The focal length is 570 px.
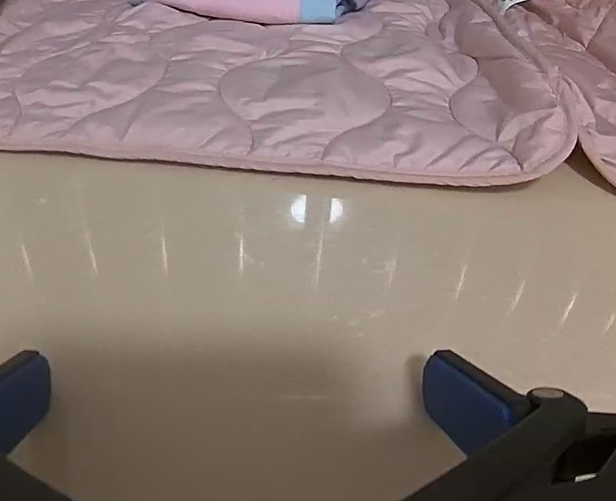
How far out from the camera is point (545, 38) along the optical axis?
15.53 inches

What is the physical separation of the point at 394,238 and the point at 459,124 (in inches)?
3.64

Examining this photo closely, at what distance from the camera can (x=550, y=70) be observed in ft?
0.901

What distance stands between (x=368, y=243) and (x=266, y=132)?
0.078m

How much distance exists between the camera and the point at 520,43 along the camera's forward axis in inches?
12.01

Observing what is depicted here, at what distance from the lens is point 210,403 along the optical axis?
0.502 ft

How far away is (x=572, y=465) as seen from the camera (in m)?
0.081

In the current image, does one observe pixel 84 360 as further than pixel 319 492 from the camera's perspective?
Yes

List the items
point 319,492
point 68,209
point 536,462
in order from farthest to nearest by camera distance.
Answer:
point 68,209
point 319,492
point 536,462

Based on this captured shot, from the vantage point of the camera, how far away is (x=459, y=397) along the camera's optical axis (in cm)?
12.0

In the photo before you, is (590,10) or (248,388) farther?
(590,10)

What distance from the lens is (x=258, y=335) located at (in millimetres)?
173

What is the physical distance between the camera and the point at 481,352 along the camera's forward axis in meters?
0.173

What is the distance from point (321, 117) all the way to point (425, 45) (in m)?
0.131

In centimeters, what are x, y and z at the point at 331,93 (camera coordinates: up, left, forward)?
(8.0, -1.3, 28.7)

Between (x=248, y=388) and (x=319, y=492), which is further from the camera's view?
(x=248, y=388)

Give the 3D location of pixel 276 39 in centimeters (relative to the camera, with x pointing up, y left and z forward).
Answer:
(13.2, 1.8, 34.6)

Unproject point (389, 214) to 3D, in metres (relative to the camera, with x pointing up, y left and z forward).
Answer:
(0.014, -0.032, 0.225)

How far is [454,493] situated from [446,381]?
2.56 inches

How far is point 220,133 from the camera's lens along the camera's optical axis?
25.1cm

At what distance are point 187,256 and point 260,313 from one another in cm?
3.7

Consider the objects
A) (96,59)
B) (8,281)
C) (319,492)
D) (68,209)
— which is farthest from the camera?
(96,59)

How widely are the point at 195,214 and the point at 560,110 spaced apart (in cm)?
17.7
